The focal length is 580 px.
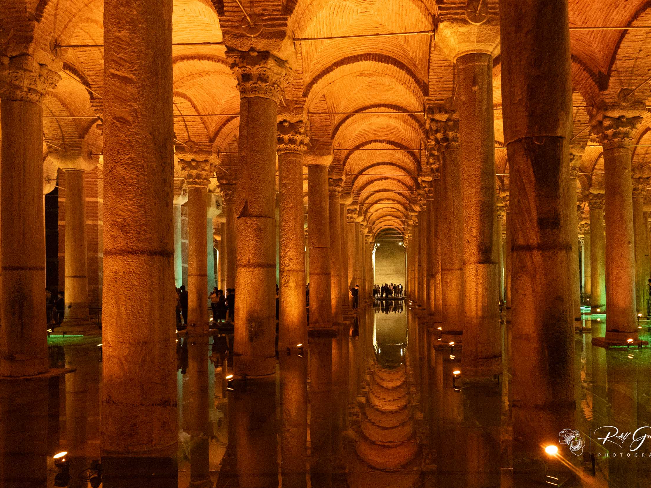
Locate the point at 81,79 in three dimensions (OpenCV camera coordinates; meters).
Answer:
(-6.06, -4.10, 14.61)

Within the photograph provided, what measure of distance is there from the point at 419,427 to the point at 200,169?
13517 mm

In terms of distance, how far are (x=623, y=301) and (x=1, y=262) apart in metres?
12.8

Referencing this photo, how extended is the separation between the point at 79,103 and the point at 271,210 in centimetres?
1077

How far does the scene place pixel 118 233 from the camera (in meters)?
5.26

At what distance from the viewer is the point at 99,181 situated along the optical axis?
25.4m

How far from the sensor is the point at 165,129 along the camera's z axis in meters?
5.50

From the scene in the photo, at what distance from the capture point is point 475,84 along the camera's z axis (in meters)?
9.31

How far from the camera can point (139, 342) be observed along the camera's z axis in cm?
524

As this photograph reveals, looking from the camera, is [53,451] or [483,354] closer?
[53,451]

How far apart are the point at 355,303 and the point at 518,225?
24685 millimetres

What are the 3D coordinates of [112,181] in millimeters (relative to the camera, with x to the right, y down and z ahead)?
(-1923, -560, 5294)

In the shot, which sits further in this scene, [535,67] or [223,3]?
[223,3]

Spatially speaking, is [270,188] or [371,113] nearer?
[270,188]

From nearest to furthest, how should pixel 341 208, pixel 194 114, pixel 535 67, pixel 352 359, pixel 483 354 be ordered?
pixel 535 67 → pixel 483 354 → pixel 352 359 → pixel 194 114 → pixel 341 208

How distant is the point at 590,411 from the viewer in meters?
6.71

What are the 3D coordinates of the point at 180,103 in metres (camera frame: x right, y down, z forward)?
(-4.25, -4.14, 17.19)

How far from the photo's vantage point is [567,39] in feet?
16.5

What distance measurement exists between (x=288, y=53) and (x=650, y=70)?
8.60 metres

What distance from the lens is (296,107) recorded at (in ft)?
44.1

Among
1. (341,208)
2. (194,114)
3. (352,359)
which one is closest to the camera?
(352,359)

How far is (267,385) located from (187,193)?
58.7ft

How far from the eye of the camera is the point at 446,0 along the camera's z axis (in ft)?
29.5
